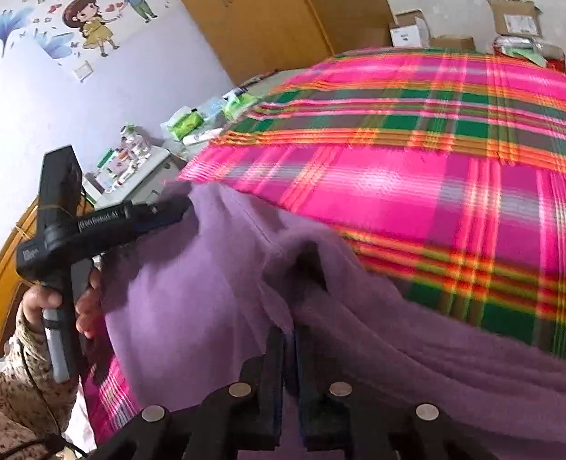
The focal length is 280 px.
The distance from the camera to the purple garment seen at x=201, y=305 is 0.185 m.
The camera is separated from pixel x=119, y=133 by 1.240 m.
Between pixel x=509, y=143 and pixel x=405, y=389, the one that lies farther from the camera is pixel x=509, y=143.
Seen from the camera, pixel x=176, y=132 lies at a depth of 1.007 m.
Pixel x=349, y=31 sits 0.914 m from the camera.
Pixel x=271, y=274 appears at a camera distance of 0.157 m.
